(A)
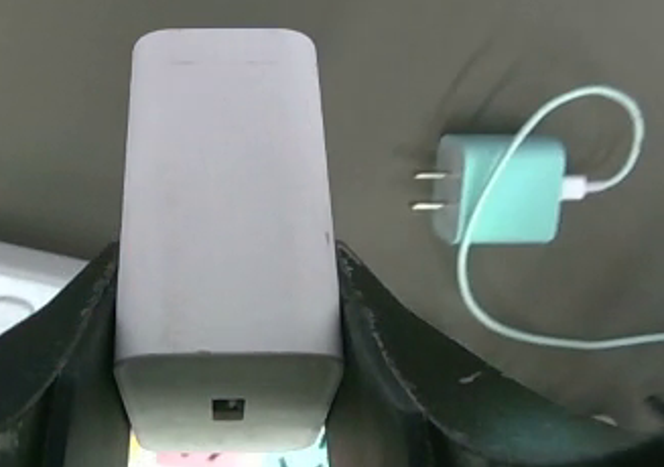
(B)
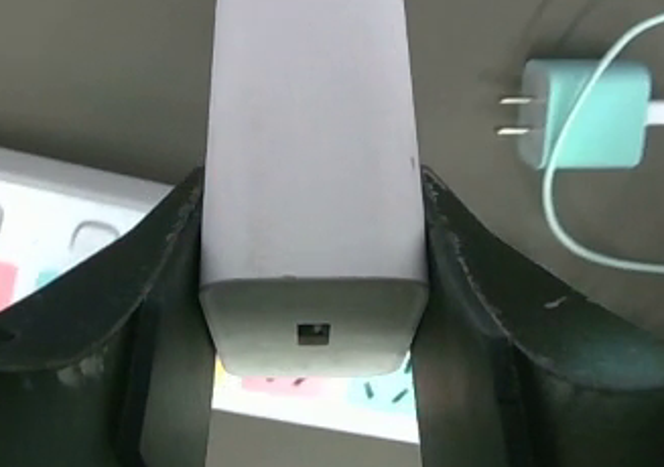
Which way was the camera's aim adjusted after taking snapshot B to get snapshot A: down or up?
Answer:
up
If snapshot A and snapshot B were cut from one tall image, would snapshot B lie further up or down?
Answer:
down
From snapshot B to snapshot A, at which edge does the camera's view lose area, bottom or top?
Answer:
bottom
